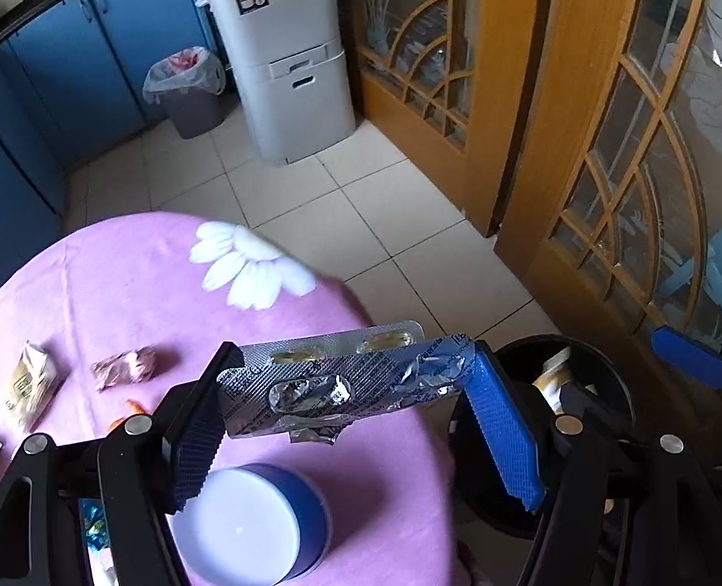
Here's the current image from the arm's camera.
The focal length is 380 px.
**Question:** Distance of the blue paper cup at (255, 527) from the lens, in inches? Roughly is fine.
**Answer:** About 6 inches.

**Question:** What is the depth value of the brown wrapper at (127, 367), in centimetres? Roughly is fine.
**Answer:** About 24 centimetres.

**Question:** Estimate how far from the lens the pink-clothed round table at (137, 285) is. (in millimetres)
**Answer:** About 291 millimetres.

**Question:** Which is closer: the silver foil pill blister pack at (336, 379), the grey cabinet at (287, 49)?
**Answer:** The silver foil pill blister pack.

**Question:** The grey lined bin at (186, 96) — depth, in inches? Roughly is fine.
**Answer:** About 46 inches.

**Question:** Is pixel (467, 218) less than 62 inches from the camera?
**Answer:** Yep.

